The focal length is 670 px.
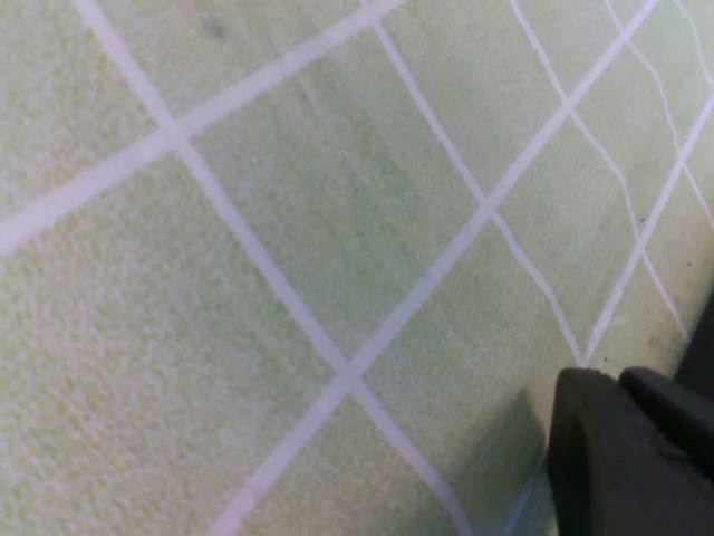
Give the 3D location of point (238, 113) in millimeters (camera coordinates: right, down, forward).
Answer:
(-15, -22, 91)

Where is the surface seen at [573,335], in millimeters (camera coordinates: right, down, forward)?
(44, 11, 134)

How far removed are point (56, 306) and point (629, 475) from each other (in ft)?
0.219

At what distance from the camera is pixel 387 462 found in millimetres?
95

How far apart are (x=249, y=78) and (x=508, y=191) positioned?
0.058 m

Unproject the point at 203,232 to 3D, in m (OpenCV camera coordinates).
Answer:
(-0.019, -0.006, 0.084)

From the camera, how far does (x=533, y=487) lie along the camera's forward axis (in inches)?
4.55

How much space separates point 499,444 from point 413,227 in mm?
38

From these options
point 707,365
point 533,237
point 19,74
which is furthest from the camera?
point 707,365

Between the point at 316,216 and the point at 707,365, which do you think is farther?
the point at 707,365

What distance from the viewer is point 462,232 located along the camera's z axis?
117 millimetres

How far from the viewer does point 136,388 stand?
0.074 meters

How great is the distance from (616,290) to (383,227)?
2.84 inches

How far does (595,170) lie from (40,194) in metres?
0.122

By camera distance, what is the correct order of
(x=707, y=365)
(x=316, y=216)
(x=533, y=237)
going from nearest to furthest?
(x=316, y=216)
(x=533, y=237)
(x=707, y=365)

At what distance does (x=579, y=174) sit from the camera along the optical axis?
0.150 m

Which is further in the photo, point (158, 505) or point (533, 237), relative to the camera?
point (533, 237)

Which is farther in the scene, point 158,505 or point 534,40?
point 534,40

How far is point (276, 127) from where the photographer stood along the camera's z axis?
9.5 centimetres

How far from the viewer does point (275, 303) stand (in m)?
0.089

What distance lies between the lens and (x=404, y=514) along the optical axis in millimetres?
94

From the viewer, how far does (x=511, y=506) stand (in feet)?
0.363

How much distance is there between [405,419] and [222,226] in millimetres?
39
